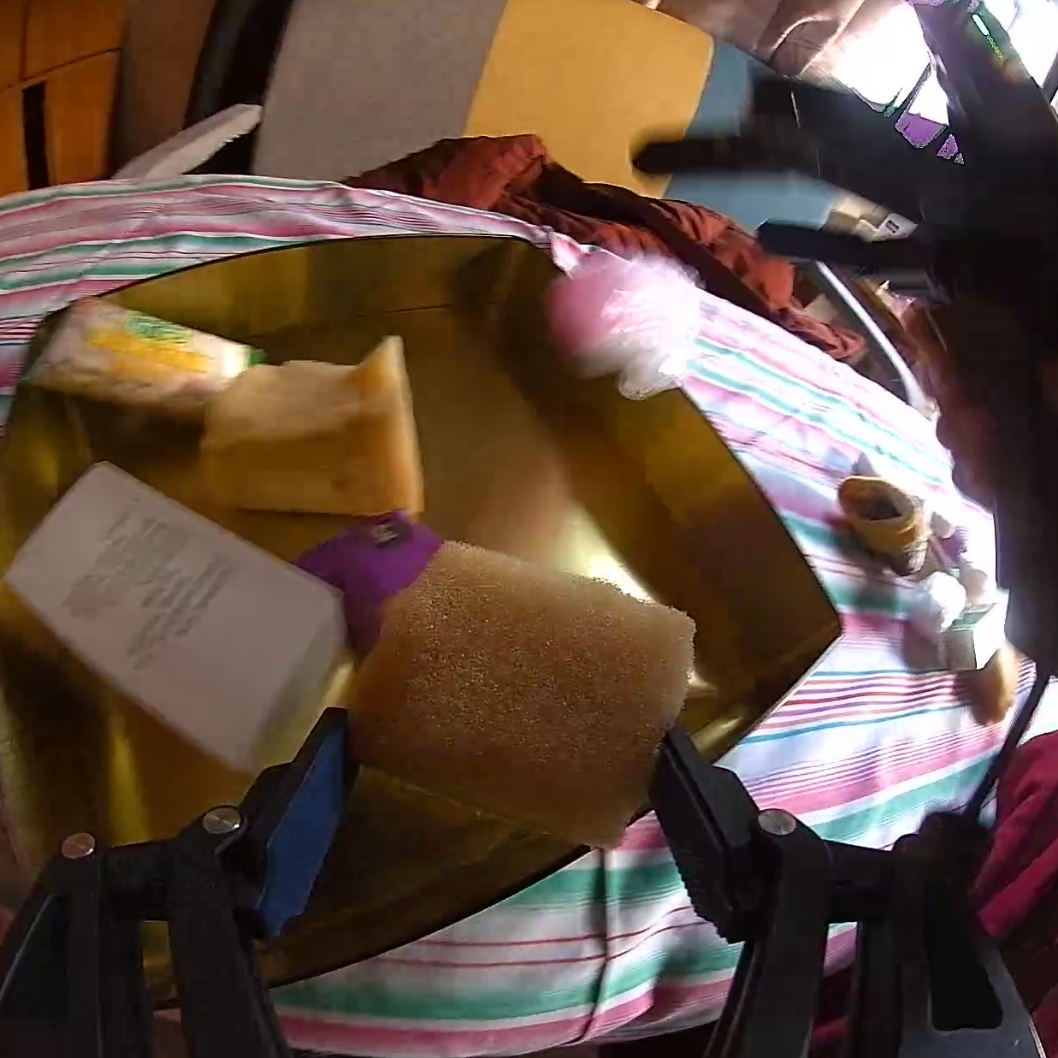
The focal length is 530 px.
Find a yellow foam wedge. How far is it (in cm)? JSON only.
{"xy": [321, 440], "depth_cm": 16.3}
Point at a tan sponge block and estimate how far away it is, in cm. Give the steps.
Pixel: (522, 688)
Edge pixels: (380, 635), (660, 739)
Apparent size = √((660 − 380)² + (739 − 635)²) = 299 px
True size ≈ 6.4 cm
Distance from the camera = focal length × true size / apparent size = 530 × 6.4 / 299 = 11.3 cm
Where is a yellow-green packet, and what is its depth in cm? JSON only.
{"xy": [141, 363], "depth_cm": 17.0}
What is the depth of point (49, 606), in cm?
10.1
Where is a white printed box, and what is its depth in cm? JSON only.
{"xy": [167, 611], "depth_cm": 11.1}
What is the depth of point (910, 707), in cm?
24.1
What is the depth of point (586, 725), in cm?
10.2
